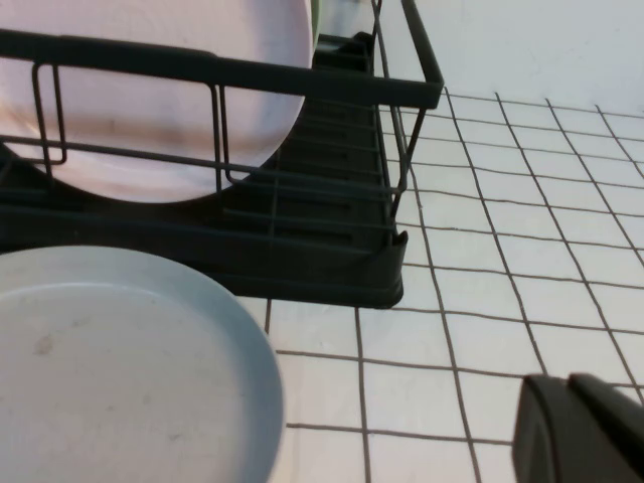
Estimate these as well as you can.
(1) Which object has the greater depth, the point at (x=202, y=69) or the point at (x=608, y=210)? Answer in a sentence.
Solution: Between the point at (x=202, y=69) and the point at (x=608, y=210), the more distant from the lens is the point at (x=608, y=210).
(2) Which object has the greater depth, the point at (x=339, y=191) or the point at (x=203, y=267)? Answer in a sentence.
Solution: Between the point at (x=339, y=191) and the point at (x=203, y=267), the more distant from the lens is the point at (x=339, y=191).
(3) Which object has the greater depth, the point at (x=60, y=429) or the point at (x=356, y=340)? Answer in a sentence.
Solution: Between the point at (x=60, y=429) and the point at (x=356, y=340), the more distant from the lens is the point at (x=356, y=340).
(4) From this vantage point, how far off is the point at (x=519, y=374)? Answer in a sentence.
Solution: Measured from the camera, the point at (x=519, y=374) is 12.7 inches away.
